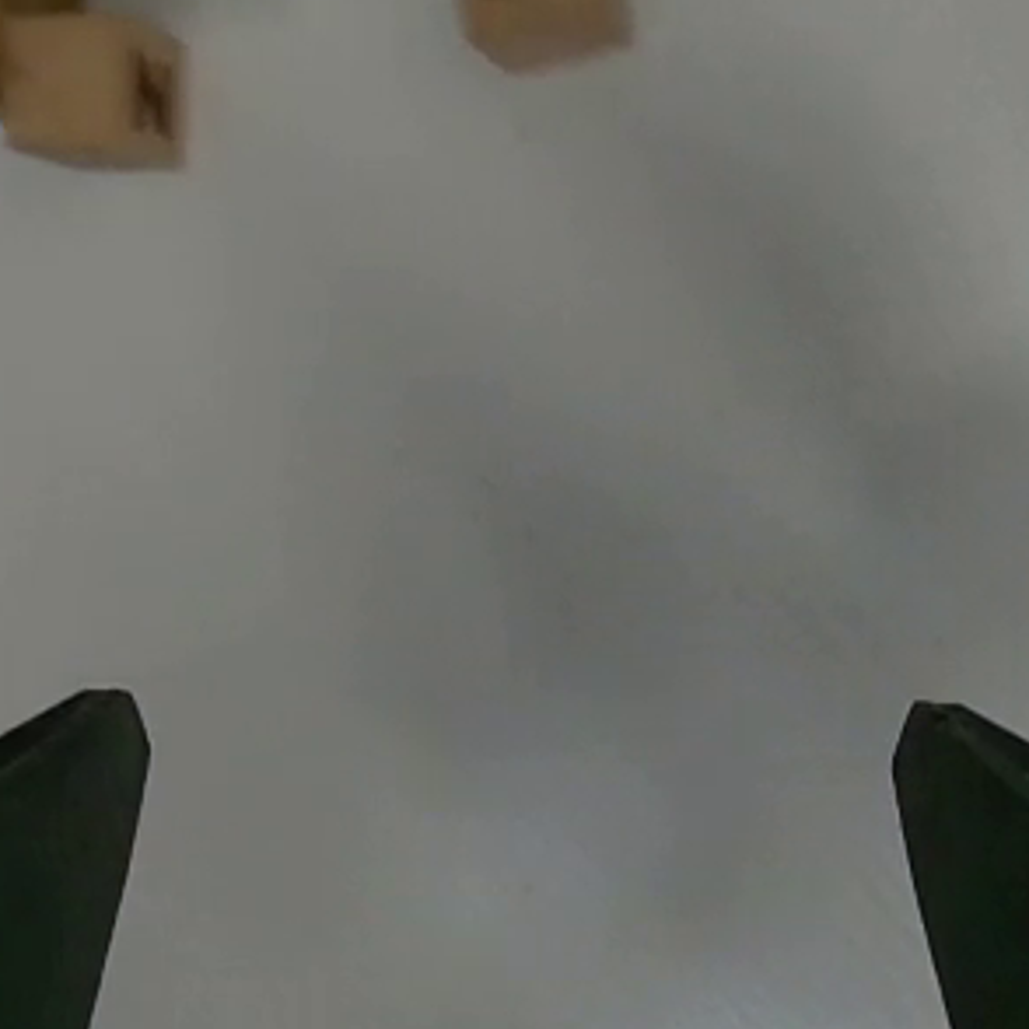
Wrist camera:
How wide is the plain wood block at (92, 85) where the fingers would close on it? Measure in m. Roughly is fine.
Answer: 0.04 meters
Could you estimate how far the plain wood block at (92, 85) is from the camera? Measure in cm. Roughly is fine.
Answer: 31 centimeters
